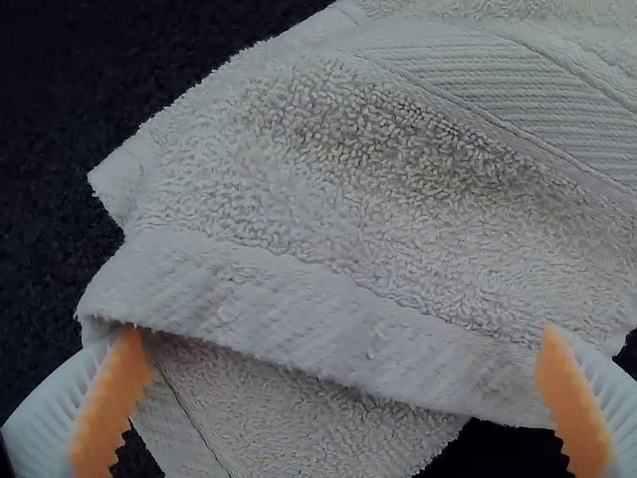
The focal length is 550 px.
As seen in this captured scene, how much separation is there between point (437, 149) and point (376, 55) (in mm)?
28

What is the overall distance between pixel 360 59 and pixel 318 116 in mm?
18

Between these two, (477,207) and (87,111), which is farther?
(87,111)

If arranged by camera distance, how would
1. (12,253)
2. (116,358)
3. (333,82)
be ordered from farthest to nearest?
1. (12,253)
2. (333,82)
3. (116,358)

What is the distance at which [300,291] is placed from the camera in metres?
0.124

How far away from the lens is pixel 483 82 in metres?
0.127

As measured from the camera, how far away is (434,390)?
130 millimetres

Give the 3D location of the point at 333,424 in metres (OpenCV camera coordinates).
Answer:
(-0.003, 0.045, 0.133)

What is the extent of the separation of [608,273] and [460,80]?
67 mm

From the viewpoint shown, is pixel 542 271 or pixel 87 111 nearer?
pixel 542 271

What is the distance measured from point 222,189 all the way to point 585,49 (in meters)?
0.103

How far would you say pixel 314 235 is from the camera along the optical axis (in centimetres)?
12.8

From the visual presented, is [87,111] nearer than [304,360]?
No

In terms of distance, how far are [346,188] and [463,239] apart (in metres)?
0.032

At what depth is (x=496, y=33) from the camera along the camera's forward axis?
12.8 centimetres

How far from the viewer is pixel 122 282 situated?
113 millimetres

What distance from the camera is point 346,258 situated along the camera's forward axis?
129 millimetres

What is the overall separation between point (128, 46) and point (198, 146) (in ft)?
0.242

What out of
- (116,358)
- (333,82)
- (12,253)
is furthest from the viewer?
(12,253)

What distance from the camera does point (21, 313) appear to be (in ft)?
0.484

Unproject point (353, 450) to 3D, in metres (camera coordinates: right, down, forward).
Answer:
(0.002, 0.052, 0.133)

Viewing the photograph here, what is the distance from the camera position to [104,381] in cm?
9.7

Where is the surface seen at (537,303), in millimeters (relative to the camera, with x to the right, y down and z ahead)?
(49, 14, 134)
